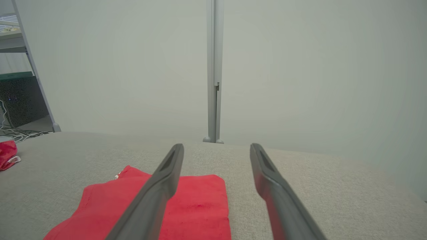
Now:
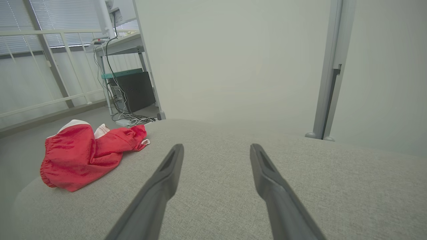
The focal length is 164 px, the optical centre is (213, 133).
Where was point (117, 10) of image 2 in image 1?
out of view
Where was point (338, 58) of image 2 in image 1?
[217, 77]
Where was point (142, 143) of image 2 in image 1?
[9, 161]
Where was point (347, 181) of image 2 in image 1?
[197, 169]
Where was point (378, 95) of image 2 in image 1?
[245, 106]
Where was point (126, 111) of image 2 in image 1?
[7, 126]
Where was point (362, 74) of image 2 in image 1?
[233, 90]
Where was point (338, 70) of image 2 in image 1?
[217, 86]
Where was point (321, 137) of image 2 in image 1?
[214, 140]
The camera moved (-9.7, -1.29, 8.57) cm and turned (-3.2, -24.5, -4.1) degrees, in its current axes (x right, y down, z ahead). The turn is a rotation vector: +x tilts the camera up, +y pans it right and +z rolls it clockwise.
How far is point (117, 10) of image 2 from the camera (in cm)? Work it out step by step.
Same point in image 1: out of view, so can't triangulate
Estimated depth ~ 124.8 cm
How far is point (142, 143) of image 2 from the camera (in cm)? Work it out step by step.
Same point in image 1: (9, 161)
Lens distortion: too large to triangulate
Estimated depth ~ 42.5 cm
